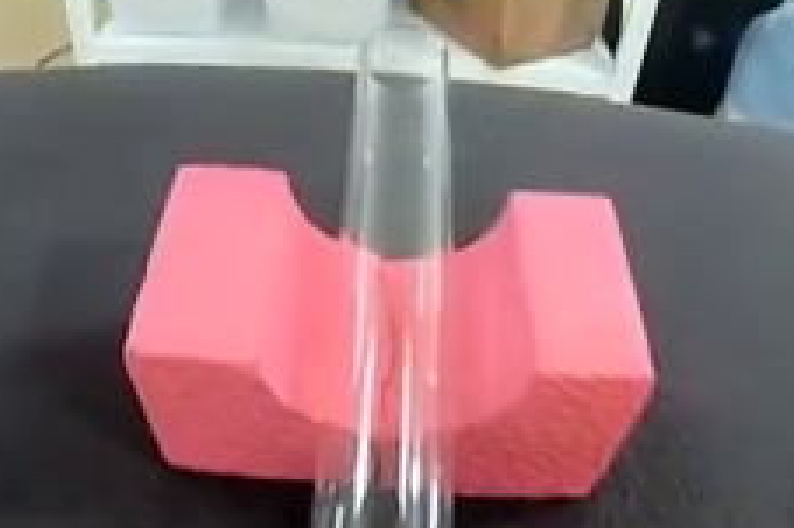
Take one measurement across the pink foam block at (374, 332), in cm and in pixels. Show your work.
Physical size ≈ 7.9 cm
Edge pixels: (130, 314), (649, 354)
Apparent size = √((649 − 130)² + (354 − 314)²) = 521 px
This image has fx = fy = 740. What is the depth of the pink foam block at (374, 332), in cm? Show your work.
Distance from the camera = focal length × physical size / apparent size = 740 × 7.9 / 521 = 11.2 cm
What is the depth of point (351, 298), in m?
0.12
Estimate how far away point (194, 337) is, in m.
0.11
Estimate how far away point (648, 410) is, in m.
0.15
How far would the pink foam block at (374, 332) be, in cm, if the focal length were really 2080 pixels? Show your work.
Distance from the camera = focal length × physical size / apparent size = 2080 × 7.9 / 521 = 31.5 cm
